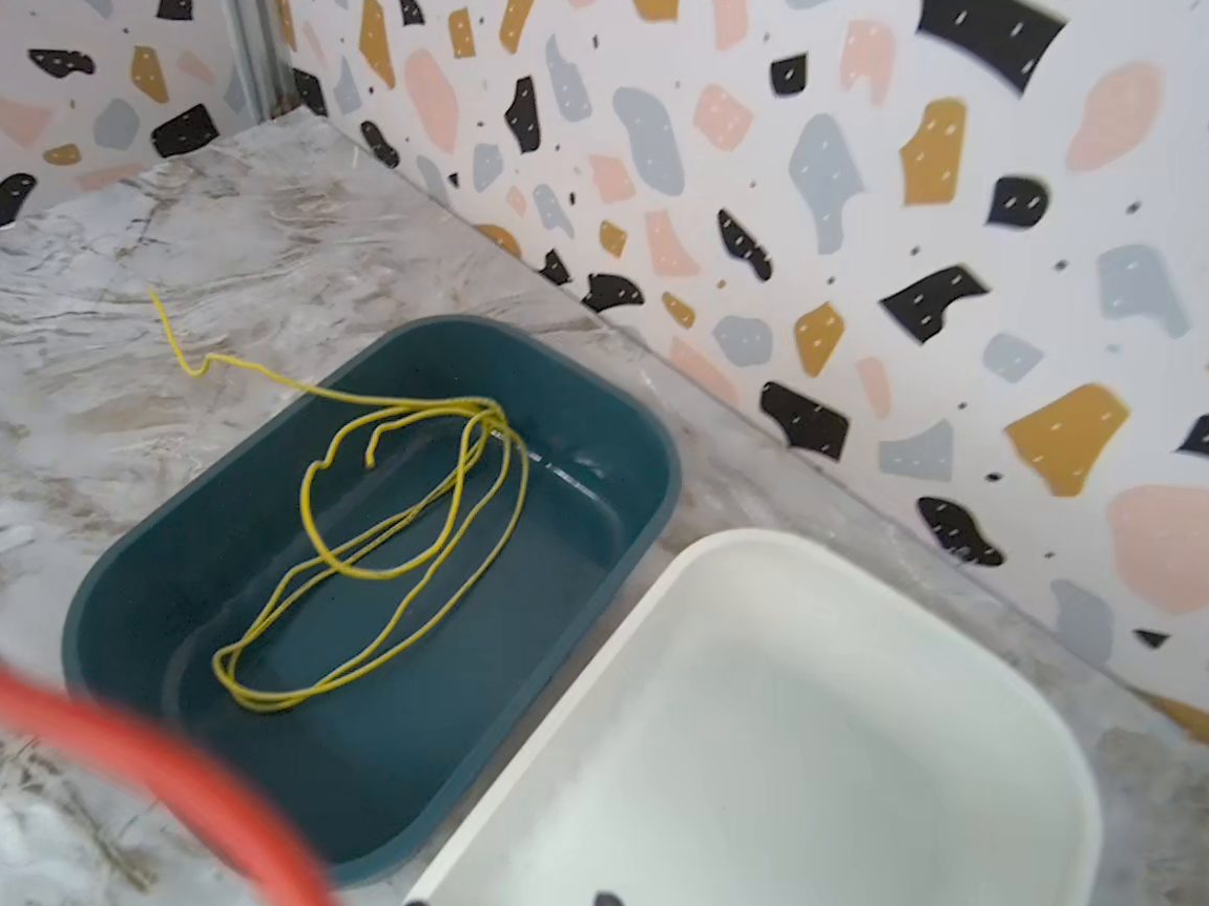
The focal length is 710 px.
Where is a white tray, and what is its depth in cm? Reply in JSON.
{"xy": [797, 771], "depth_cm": 30.4}
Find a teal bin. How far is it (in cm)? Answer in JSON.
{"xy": [363, 762], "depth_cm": 29.6}
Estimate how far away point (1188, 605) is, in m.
0.323
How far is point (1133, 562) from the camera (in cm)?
33.0
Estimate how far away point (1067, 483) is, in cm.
33.3
